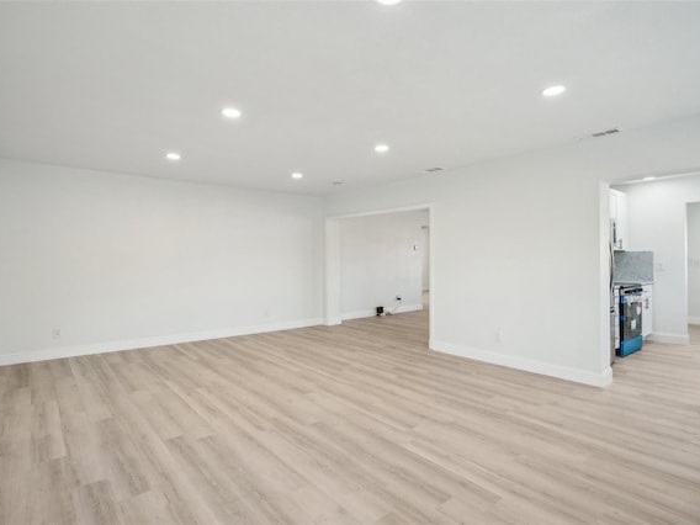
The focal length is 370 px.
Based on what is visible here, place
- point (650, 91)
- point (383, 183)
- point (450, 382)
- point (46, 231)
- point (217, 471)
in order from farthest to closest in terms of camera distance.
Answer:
point (383, 183), point (46, 231), point (450, 382), point (650, 91), point (217, 471)

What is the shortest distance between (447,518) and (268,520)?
0.91m

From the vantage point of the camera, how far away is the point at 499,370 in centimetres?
448

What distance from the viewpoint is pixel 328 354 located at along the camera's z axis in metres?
5.21

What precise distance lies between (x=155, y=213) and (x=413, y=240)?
624 centimetres

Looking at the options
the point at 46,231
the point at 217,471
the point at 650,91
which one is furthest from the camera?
the point at 46,231

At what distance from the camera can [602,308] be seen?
3942mm

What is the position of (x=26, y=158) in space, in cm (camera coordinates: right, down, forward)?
(-402, -129, 446)

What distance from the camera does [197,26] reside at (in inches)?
76.0

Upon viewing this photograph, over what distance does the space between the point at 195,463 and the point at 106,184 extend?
4.47 m

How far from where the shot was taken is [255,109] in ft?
9.95

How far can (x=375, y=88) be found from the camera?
2.69 m

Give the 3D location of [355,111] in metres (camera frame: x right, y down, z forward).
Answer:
(0.04, -1.27, 3.12)

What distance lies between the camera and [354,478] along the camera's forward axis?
224 cm

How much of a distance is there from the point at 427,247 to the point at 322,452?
1156 centimetres

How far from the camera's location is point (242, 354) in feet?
16.9

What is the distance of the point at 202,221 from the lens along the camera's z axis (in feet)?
19.9

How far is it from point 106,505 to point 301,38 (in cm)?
277

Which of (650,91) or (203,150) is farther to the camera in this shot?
(203,150)

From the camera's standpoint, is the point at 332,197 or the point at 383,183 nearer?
the point at 383,183

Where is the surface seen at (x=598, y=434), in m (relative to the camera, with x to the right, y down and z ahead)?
(1.86, 1.29, 2.86)

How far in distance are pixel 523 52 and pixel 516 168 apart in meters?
2.51

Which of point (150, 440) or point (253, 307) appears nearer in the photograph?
point (150, 440)
